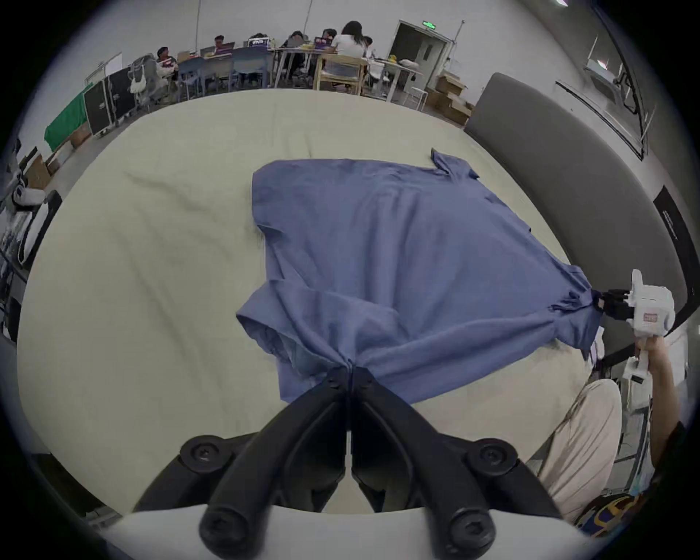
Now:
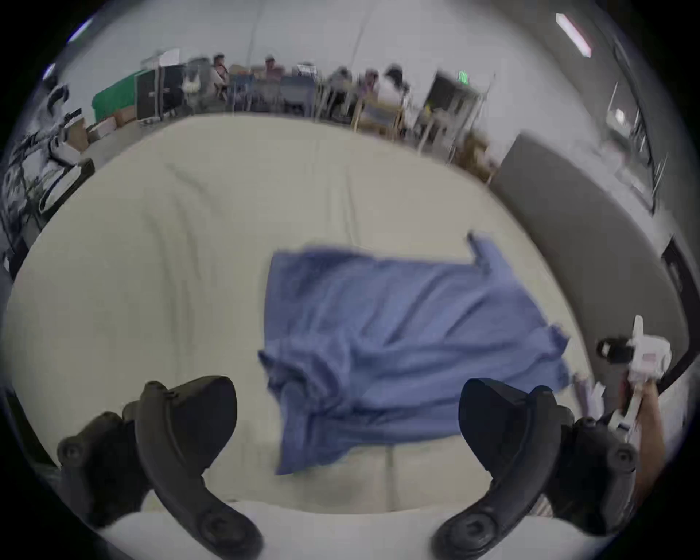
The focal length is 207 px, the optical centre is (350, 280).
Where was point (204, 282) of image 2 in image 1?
[178, 277]
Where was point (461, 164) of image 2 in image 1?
[435, 106]
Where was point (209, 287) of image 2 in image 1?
[184, 281]
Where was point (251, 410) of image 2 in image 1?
[243, 392]
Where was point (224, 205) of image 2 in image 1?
[186, 195]
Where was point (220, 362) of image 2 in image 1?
[207, 351]
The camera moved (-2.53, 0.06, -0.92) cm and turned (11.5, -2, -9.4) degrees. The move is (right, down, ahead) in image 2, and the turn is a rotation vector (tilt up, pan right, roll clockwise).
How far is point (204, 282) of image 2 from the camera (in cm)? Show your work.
In image 1: (178, 277)
Lens distortion: too large to triangulate
Estimated depth ≈ 22.2 cm
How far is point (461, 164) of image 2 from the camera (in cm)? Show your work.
In image 1: (435, 106)
Lens distortion: too large to triangulate
Estimated depth ≈ 450.8 cm
